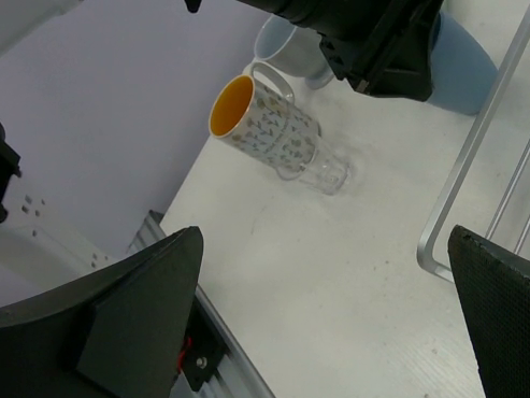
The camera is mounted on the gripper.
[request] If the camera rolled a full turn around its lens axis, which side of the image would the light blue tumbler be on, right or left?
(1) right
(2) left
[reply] (1)
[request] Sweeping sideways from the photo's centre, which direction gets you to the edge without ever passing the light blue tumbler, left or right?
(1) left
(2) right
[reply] (1)
